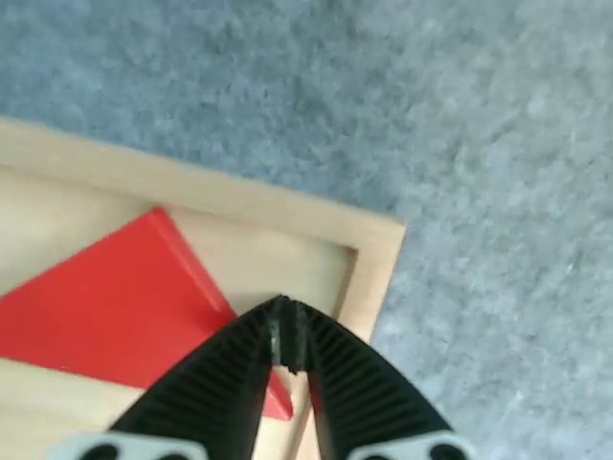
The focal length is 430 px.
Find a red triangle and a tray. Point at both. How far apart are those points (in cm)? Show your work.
Red triangle: pixel (106, 298), depth ≈ 11.1 cm
Tray: pixel (240, 201), depth ≈ 10.5 cm
Gap across the image ≈ 4.3 cm
Depth gap = 11.1 − 10.5 = 0.6 cm
Straight-line distance = √(gap across the image² + depth gap²) = √(4.3² + 0.6²) = 4.3 cm
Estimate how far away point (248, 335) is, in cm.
10.3
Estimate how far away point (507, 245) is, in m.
0.116
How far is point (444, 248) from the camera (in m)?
0.116
